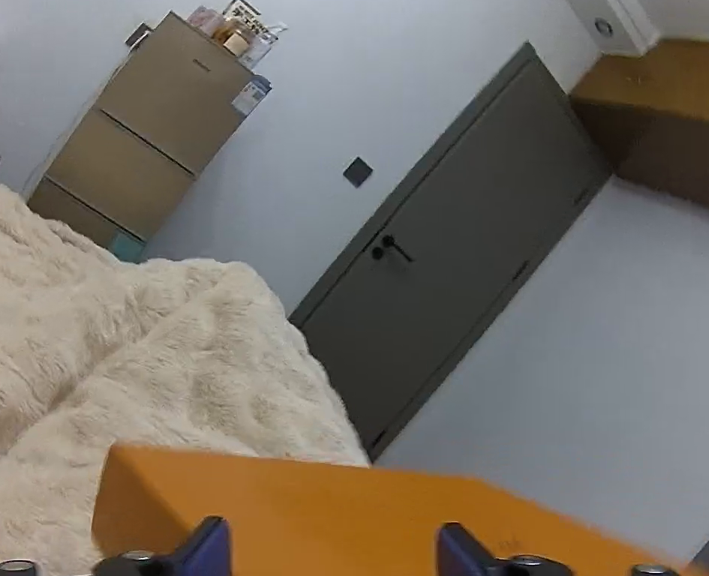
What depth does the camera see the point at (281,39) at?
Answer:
1.89 m.
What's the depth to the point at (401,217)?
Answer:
2.24 m.
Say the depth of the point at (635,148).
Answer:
2.21 m.
